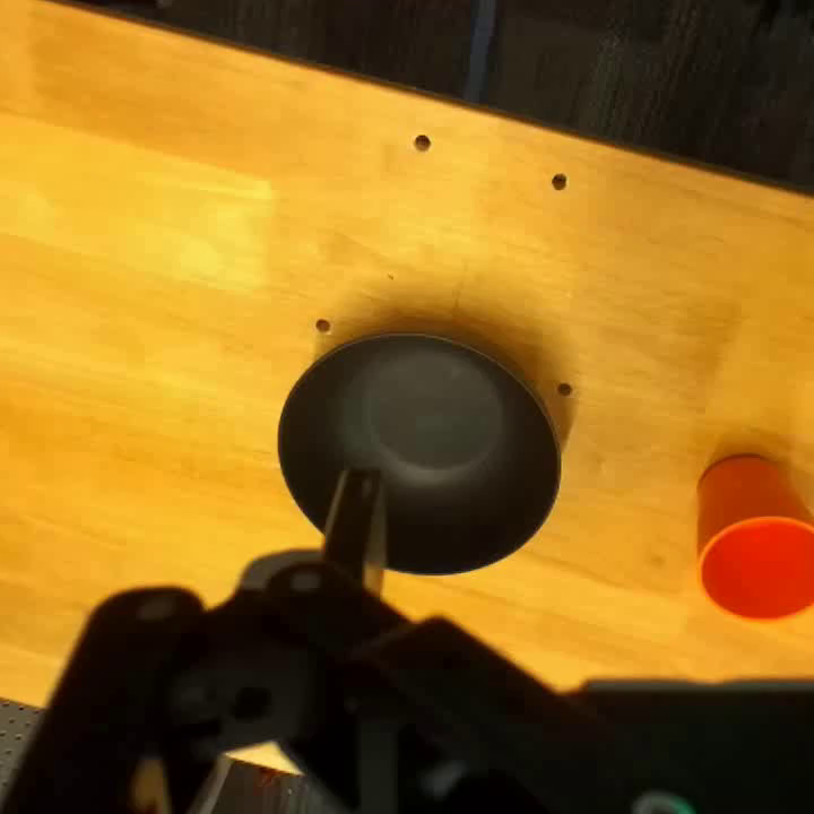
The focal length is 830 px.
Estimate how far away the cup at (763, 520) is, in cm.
51.4
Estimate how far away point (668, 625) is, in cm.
61.4
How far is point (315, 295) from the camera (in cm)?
52.5
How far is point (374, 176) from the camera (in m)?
0.48
